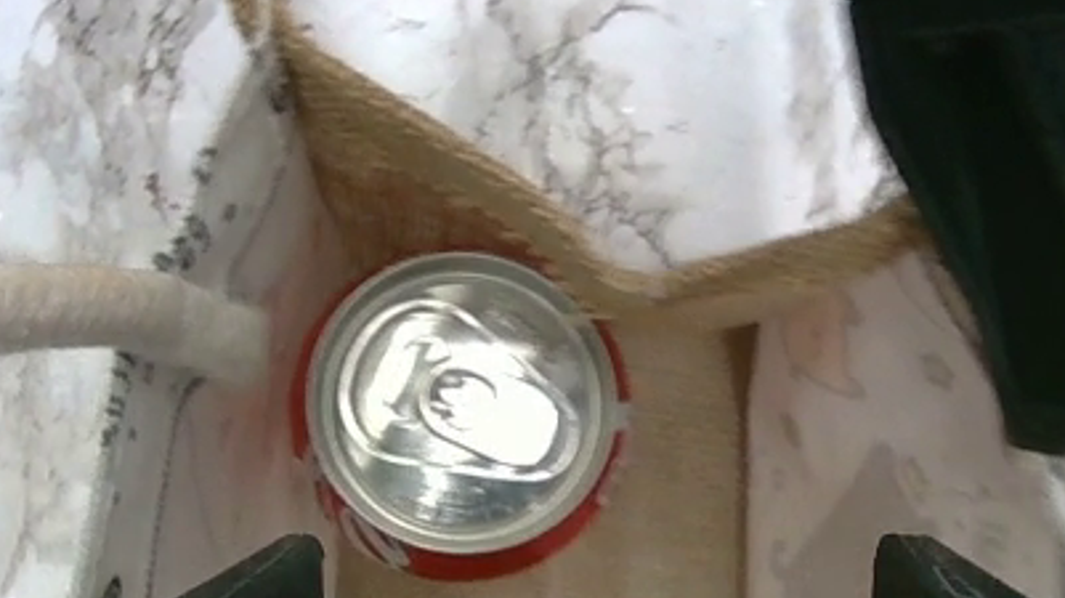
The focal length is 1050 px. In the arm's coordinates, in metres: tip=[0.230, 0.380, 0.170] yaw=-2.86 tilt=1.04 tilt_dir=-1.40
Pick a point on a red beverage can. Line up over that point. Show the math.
Red beverage can: at (466, 415)
Where the gripper would land: (560, 560)
Gap right in the picture: about -0.018 m
Gap up in the picture: about 0.025 m
Picture right, in the arm's axes = (cos(yaw), sin(yaw)) = (cos(-2.86), sin(-2.86)) = (-0.961, -0.278)
Picture up, in the arm's axes = (-sin(yaw), cos(yaw)) = (0.278, -0.961)
Move = gap right * picture right + gap up * picture up = -0.018 * (-0.961, -0.278) + 0.025 * (0.278, -0.961) = (0.024, -0.019) m
Target = tip + move = (0.230, 0.380) + (0.024, -0.019) = (0.254, 0.361) m
Length of the move = sqrt(0.024^2 + (-0.019)^2) = 0.031 m
Lined up to begin with (within 0.02 m)? 0.031 >= 0.02, so no
